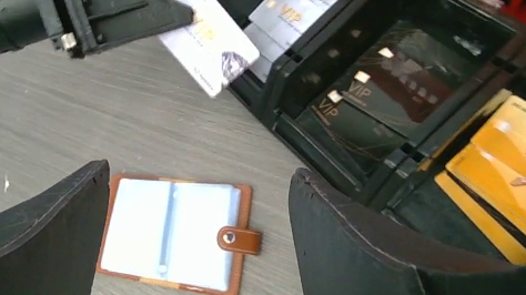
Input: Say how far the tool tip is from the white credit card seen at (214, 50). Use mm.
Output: 206 millimeters
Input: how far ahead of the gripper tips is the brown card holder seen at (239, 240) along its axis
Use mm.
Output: 84 millimeters
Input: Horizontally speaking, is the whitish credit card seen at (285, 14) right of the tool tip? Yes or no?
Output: yes
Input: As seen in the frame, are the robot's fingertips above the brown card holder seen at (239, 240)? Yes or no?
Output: yes
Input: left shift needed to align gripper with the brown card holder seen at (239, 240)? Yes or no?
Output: no
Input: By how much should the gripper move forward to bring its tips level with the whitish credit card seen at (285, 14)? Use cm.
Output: 29.7 centimeters
